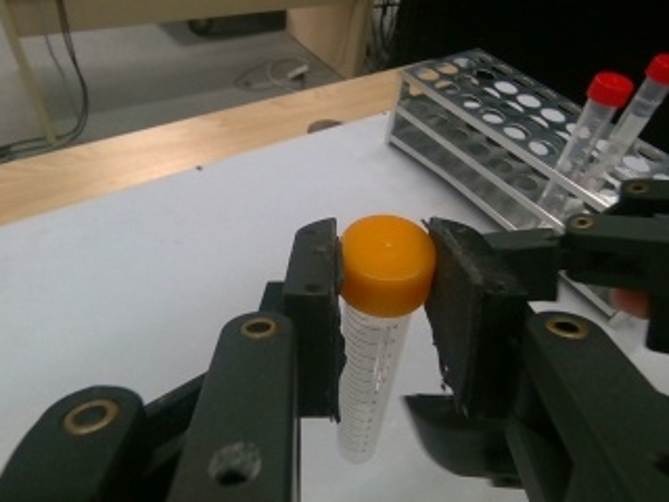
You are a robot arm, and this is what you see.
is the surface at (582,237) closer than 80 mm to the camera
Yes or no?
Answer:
No.
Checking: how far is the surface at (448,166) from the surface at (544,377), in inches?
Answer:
13 in.
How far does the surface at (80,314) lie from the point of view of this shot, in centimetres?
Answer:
27 cm.
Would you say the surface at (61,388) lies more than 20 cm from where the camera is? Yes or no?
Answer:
Yes.
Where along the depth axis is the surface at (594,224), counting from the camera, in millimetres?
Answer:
129 mm.
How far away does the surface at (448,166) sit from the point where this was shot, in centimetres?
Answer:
38 cm.
